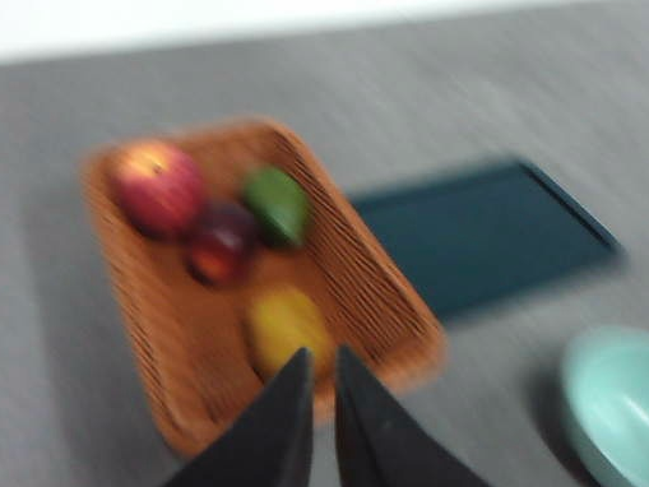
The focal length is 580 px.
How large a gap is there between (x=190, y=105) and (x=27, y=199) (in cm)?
21.9

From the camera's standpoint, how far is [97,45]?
2.426ft

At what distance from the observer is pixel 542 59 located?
2.818 feet

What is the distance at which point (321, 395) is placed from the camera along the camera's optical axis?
35.9 cm

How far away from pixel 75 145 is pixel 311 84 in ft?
0.98

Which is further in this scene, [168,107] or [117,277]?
[168,107]

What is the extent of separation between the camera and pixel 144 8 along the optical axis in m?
0.73

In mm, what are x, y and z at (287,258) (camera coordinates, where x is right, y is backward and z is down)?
(-33, -509, 13)

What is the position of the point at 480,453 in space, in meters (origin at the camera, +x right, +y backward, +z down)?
(0.109, -0.411, 0.146)

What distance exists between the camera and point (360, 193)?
0.60 metres

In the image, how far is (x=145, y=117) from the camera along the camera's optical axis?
2.149 ft

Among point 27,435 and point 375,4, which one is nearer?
point 27,435

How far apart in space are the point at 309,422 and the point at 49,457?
33.8cm

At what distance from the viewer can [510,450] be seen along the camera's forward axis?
0.41 meters

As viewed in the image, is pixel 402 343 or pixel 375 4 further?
pixel 375 4

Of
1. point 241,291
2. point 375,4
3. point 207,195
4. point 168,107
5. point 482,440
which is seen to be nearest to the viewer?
point 482,440

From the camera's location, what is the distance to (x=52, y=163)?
1.916 ft

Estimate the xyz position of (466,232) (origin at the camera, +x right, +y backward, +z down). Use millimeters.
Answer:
(139, -568, -11)

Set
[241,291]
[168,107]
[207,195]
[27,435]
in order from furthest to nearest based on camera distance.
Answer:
[168,107] > [207,195] > [241,291] > [27,435]

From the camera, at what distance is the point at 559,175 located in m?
0.66

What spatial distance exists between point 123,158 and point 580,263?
1.402 feet

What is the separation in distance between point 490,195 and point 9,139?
507 millimetres

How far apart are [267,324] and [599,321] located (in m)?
0.30
